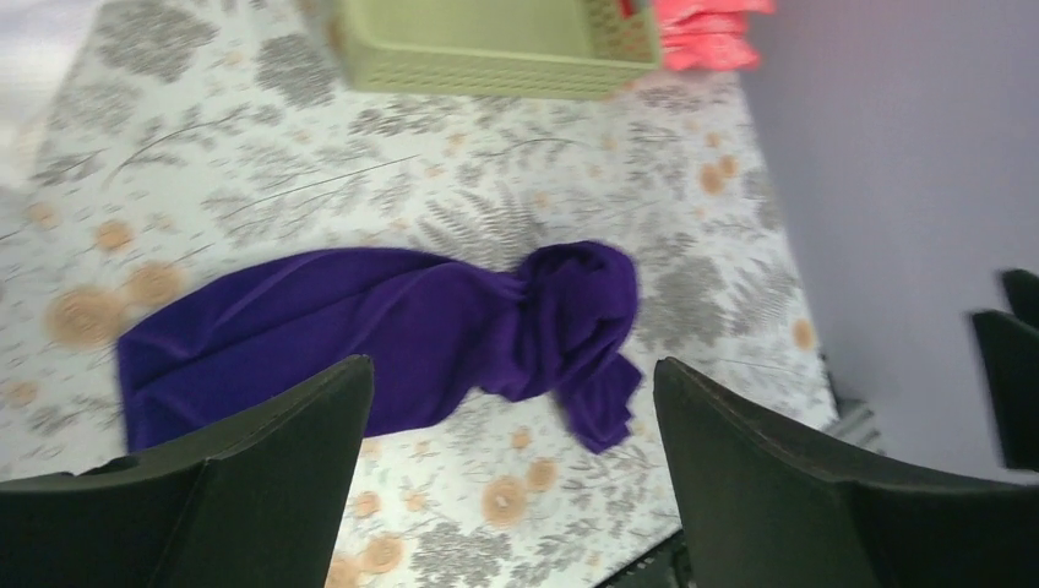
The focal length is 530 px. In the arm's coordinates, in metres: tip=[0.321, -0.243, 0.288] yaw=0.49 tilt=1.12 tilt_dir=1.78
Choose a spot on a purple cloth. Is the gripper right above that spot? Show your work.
Purple cloth: at (460, 327)
Going straight down, the gripper lands at: (329, 380)
Offset right in the picture: about 0.099 m
Offset up in the picture: about 0.045 m
Picture right, in the arm's axes = (cos(yaw), sin(yaw)) = (cos(0.49), sin(0.49)) = (0.882, 0.471)
Picture up, in the arm's axes = (-sin(yaw), cos(yaw)) = (-0.471, 0.882)
Move = offset right * picture right + offset up * picture up = 0.099 * (0.882, 0.471) + 0.045 * (-0.471, 0.882) = (0.066, 0.086) m
Target = tip + move = (0.321, -0.243) + (0.066, 0.086) = (0.387, -0.157) m
Distance to move = sqrt(0.066^2 + 0.086^2) = 0.108 m
Lined up (within 0.02 m)? 0.108 >= 0.02, so no
